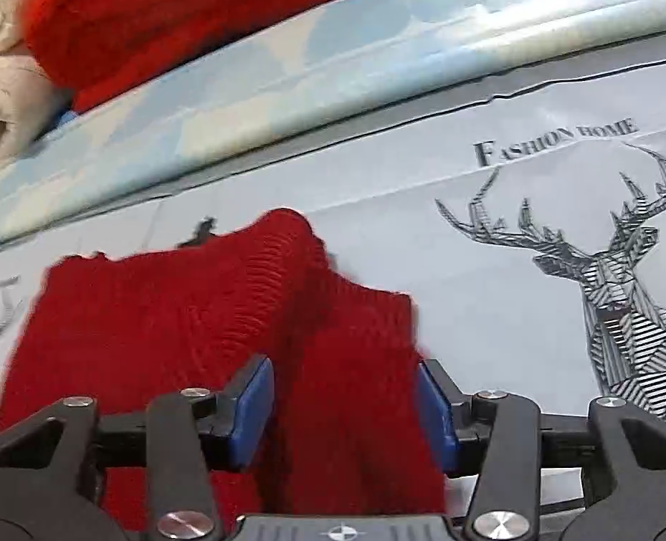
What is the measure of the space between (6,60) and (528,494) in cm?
94.8

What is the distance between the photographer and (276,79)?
57.0 cm

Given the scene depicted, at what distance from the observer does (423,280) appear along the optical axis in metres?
0.329

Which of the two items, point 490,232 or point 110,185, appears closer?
point 490,232

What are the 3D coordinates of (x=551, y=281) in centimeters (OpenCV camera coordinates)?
(12.5, 0.7, 29.0)

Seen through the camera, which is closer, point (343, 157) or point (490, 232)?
point (490, 232)

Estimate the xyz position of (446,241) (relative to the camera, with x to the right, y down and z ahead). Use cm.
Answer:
(7.4, -1.8, 34.1)

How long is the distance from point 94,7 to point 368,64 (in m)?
0.419

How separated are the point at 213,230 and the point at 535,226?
0.852ft

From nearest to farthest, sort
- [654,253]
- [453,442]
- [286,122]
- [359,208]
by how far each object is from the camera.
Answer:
1. [453,442]
2. [654,253]
3. [359,208]
4. [286,122]

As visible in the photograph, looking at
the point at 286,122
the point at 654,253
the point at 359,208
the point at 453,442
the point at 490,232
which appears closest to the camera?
the point at 453,442

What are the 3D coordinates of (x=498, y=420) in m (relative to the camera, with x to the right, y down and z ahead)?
(0.029, 0.027, 0.089)

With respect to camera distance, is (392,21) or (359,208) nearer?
(359,208)

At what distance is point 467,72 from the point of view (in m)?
0.440

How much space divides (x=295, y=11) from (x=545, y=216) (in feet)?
1.619

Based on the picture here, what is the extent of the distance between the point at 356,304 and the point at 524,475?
0.704ft

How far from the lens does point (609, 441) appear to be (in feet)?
0.247

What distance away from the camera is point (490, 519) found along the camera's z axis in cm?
6.0

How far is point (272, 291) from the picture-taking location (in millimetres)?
248

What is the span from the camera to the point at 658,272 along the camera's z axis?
10.29 inches

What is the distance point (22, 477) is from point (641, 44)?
1.675 ft

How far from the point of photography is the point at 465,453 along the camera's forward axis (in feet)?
0.302

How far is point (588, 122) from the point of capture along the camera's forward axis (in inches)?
14.02
